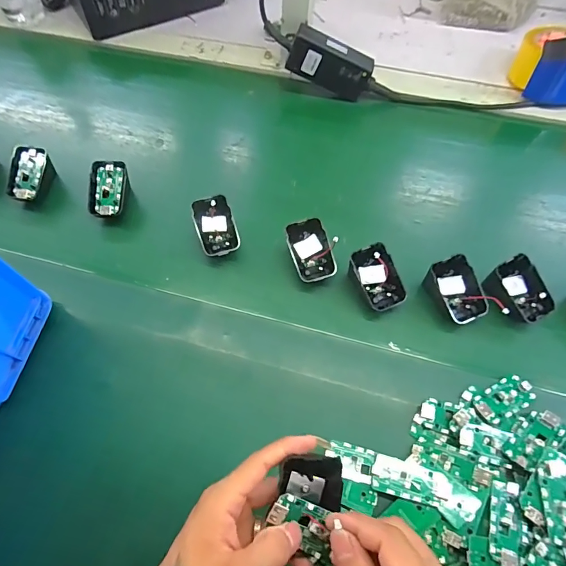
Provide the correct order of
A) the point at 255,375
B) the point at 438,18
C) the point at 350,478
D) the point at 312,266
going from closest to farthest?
1. the point at 350,478
2. the point at 255,375
3. the point at 312,266
4. the point at 438,18

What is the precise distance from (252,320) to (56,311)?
212 millimetres

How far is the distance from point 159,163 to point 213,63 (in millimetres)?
223

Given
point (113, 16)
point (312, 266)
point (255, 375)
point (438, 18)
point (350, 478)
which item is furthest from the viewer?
point (438, 18)

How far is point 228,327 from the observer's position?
41.2 centimetres

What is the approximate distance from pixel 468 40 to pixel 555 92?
0.18 meters

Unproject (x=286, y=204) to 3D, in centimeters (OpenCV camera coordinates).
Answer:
(0.1, -9.7, 51.6)

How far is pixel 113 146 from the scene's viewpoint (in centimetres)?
55.8

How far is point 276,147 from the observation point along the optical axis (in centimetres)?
56.9

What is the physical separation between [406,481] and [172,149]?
0.50m

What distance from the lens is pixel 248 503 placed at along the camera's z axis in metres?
0.27

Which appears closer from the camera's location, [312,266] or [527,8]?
[312,266]

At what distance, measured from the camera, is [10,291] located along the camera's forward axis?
353 mm

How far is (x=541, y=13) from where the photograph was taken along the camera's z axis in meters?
0.75

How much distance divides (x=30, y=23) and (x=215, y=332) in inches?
27.00

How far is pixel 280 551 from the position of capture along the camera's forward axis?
22.5 cm

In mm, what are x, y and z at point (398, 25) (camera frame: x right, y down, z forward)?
(188, -424, 713)

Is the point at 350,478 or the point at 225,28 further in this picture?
the point at 225,28

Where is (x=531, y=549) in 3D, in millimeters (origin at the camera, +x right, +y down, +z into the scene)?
(199, 216, 305)

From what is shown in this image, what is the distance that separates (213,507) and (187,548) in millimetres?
27

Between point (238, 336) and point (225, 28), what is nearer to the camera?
point (238, 336)

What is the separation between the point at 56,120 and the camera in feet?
1.91

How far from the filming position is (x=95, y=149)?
21.96 inches
